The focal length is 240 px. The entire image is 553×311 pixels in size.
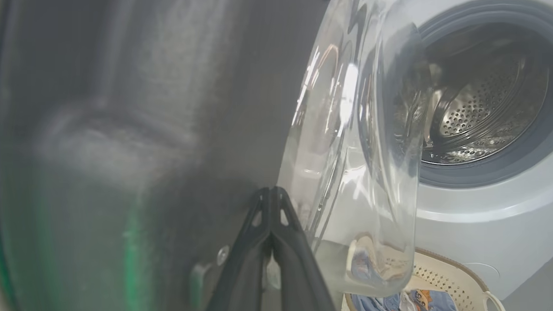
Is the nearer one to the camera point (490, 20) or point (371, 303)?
point (490, 20)

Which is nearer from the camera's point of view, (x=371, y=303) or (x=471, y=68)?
(x=471, y=68)

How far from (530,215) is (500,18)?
37.6 centimetres

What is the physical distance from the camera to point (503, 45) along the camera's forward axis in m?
0.361

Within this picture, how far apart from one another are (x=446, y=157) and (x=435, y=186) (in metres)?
0.068

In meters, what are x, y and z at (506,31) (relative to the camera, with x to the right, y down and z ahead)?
(0.348, -0.189, 0.347)

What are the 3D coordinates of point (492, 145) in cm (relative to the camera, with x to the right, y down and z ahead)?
(40.7, -1.8, 44.8)

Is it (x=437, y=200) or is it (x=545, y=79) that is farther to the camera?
(x=437, y=200)

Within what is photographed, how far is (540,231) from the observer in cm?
46.2

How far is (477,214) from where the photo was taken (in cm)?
50.7

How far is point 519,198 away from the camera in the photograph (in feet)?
1.521

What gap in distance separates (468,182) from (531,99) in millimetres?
182

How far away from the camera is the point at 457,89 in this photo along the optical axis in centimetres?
42.7

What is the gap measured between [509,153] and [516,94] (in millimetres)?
114

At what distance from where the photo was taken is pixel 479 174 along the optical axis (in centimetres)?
47.3

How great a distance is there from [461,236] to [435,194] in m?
0.115

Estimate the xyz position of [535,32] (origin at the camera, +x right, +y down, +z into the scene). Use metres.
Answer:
(0.384, -0.182, 0.332)

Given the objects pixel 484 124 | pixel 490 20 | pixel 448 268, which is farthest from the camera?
pixel 448 268

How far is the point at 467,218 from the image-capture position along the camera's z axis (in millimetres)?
512

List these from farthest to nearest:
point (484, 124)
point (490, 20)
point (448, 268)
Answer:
point (448, 268)
point (484, 124)
point (490, 20)

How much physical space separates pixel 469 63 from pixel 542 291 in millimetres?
681

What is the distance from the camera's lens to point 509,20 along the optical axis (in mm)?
338

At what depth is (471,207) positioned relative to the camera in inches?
20.02
